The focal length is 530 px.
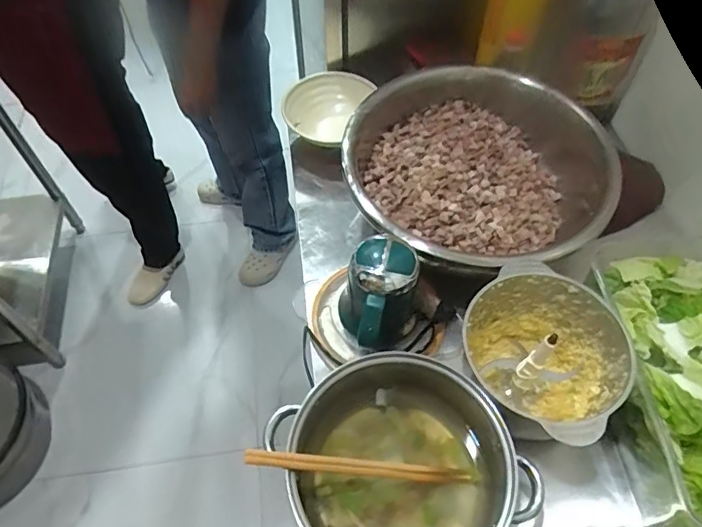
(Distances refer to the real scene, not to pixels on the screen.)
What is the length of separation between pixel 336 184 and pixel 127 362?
1164 mm

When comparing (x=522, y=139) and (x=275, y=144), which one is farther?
(x=275, y=144)

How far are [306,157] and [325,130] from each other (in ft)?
0.266

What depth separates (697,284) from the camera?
0.684 metres

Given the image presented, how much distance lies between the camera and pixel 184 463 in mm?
1402

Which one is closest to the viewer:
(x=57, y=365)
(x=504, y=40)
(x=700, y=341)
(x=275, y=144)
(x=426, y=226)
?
(x=700, y=341)

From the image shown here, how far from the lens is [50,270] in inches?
74.92

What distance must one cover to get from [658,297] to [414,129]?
0.442 meters

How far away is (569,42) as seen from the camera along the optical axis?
0.848 metres

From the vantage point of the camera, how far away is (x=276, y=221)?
1623 mm

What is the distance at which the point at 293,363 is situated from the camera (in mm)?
1566

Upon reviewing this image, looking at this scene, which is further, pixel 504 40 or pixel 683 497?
pixel 504 40

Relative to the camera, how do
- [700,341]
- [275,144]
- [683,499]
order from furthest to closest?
[275,144] → [700,341] → [683,499]

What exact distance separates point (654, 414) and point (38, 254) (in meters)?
1.798

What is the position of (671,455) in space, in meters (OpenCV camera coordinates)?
(0.331, 0.198, 0.545)

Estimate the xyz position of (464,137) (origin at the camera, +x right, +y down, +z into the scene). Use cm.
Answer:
(17.8, -19.8, 82.8)

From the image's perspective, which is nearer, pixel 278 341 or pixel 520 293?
pixel 520 293

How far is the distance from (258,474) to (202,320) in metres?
0.586

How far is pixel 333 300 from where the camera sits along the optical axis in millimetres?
753

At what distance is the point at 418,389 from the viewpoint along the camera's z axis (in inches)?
26.13

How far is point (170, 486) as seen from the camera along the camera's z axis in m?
1.376

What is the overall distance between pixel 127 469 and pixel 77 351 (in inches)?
18.06

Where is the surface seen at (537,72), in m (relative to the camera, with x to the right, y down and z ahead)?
(0.315, -0.323, 0.894)
